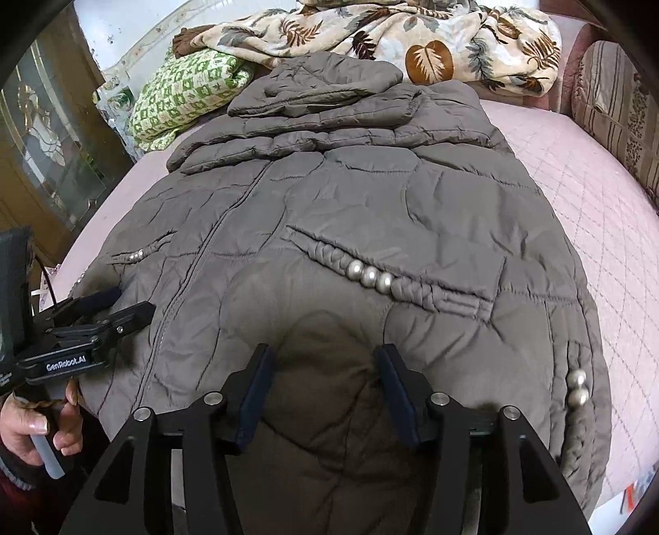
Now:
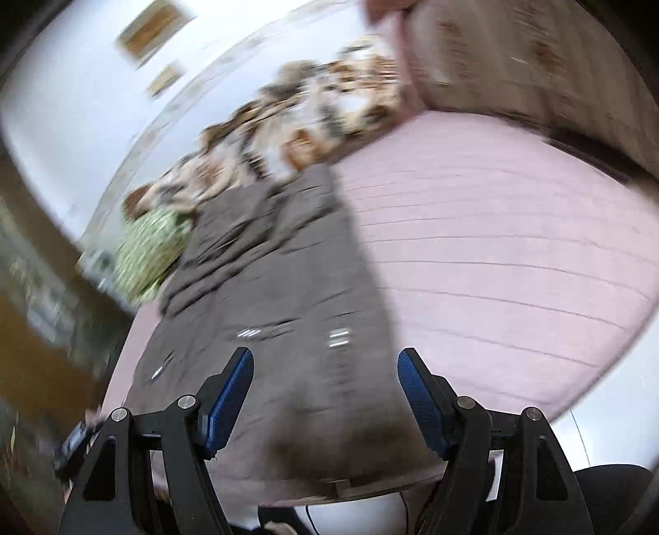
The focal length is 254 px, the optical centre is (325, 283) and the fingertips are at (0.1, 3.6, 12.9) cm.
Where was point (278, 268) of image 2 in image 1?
[428, 179]
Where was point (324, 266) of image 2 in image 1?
[528, 223]
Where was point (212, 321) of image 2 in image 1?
[262, 207]
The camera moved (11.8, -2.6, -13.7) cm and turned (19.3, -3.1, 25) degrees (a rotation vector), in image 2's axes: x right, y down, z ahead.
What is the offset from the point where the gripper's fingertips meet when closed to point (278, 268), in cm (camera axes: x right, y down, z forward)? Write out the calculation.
Same point in image 1: (428, 179)
Lens distortion: significant, but it mostly cancels in the depth
With the camera's turn undone = (428, 179) rotated by (-19.3, 3.1, -25) degrees = (401, 233)
Disparity in x = 401 − 278 = 123 px
Pixels from centre = 401 − 325 = 76 px
Depth = (focal length × move right − pixels from centre × move ahead) ÷ disparity = (254 × 11.8 − 76 × (-13.7)) ÷ 123 = (2997.2 − (-1041.2)) ÷ 123 = 4038.4 ÷ 123 = 32.8 cm
Right of the camera = (x − centre x) × depth ÷ focal length = (278 − 325) × 32.8 ÷ 254 = -6.1 cm
Down from the camera = (y − centre y) × depth ÷ focal length = (268 − 283) × 32.8 ÷ 254 = -1.9 cm
Offset = (right, down, depth) − fingertips = (-6.1, -1.9, 32.8) − (0.1, 3.6, 12.9) = (-6.2, -5.5, 19.9) cm
Is that point where the fingertips would close? no
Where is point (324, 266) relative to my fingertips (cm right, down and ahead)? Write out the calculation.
Same point in image 1: (528, 223)
Lens distortion: too large to triangulate
Estimated depth ≈ 25.8 cm
Right of the camera = (x − centre x) × depth ÷ focal length = (324 − 325) × 25.8 ÷ 254 = -0.1 cm
Down from the camera = (y − centre y) × depth ÷ focal length = (266 − 283) × 25.8 ÷ 254 = -1.7 cm
Offset = (right, down, depth) − fingertips = (-0.1, -1.7, 25.8) − (0.1, 3.6, 12.9) = (-0.2, -5.3, 12.9) cm
Is that point where the fingertips would close? no
